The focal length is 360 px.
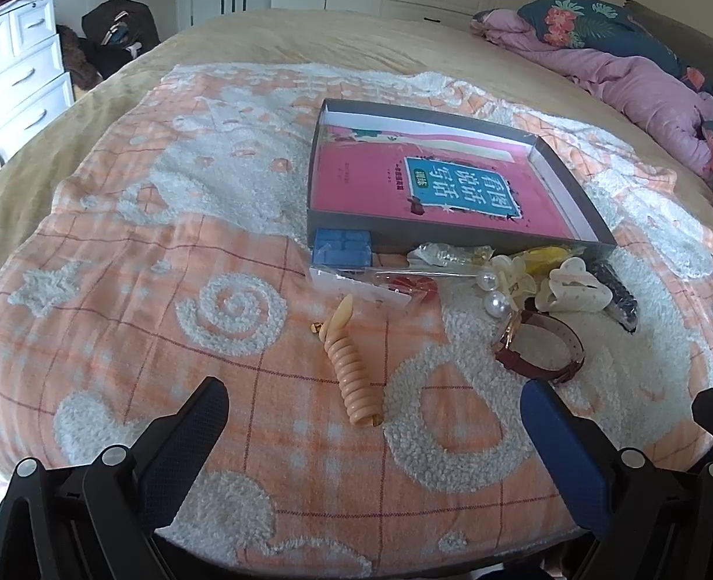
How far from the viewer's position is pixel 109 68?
43.94 inches

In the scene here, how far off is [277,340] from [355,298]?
0.063 metres

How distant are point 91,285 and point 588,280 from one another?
1.363ft

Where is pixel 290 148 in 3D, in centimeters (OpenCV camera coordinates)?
(-7.5, -15.8, 37.8)

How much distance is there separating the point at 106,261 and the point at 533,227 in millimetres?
407

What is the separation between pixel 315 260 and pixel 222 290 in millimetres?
69

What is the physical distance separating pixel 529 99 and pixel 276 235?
734 mm

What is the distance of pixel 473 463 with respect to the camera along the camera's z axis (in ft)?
0.625

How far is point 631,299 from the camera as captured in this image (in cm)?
25.8

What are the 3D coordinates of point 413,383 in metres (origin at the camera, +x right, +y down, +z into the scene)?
(0.035, 0.058, 0.217)

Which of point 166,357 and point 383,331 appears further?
point 383,331

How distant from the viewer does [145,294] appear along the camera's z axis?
0.759ft

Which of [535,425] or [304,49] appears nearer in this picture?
[535,425]

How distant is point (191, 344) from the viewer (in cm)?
21.2

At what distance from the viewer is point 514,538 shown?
171 millimetres

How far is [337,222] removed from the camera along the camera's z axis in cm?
26.5

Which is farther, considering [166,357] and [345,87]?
[345,87]

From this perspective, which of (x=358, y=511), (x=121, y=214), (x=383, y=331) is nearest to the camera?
(x=358, y=511)

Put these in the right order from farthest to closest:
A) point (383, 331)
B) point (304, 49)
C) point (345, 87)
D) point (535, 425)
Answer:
point (304, 49), point (345, 87), point (383, 331), point (535, 425)

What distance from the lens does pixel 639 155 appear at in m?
0.601

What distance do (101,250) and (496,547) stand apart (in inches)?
14.61

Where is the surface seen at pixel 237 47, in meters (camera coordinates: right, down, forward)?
(-0.302, -0.594, 0.704)

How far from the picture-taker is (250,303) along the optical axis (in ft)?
0.776
